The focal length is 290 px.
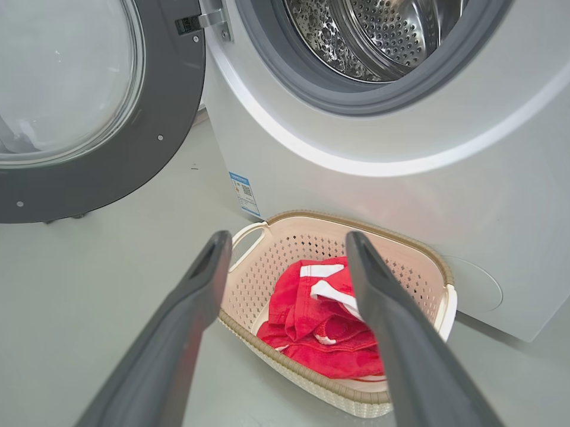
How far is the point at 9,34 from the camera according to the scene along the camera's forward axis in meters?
0.25

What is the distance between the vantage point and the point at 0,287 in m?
0.68

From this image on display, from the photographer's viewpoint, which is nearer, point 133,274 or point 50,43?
point 50,43

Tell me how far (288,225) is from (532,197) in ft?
1.02

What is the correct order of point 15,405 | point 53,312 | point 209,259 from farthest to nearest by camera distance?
point 53,312 → point 15,405 → point 209,259

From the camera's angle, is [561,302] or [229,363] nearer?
[561,302]

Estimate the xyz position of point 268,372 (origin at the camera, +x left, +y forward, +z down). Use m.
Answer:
(0.025, 0.427, 0.232)

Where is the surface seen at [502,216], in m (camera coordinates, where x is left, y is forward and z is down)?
(-0.218, 0.298, 0.003)

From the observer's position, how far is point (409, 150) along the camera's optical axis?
339 millimetres

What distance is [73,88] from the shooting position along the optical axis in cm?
31.1

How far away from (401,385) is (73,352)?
0.64 meters

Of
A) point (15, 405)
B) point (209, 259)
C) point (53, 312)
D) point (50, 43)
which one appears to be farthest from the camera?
point (53, 312)

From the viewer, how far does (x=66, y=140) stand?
13.08 inches

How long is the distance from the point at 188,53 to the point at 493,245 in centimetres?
44.2

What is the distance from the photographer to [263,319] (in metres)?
0.46

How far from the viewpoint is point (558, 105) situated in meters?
0.22

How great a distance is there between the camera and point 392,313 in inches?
2.81

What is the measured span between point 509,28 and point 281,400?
468mm

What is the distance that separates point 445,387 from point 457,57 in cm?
28.7

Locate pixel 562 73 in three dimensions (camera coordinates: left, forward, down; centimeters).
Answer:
(-20.2, 21.0, -10.2)

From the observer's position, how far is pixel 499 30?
0.23 meters

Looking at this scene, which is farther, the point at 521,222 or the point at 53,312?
the point at 53,312

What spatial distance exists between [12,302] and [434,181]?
875 mm
